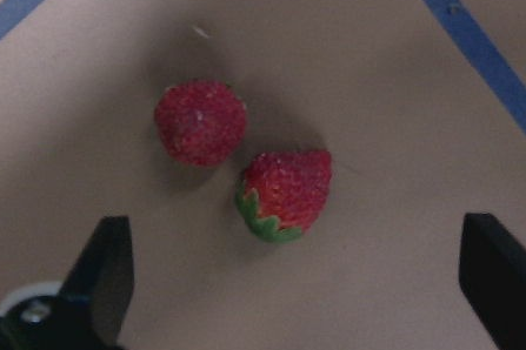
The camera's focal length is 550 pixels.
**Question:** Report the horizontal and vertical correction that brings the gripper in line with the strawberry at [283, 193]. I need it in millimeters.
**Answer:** left: 3 mm, up: 3 mm

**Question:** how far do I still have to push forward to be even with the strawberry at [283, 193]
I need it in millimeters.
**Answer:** 25 mm

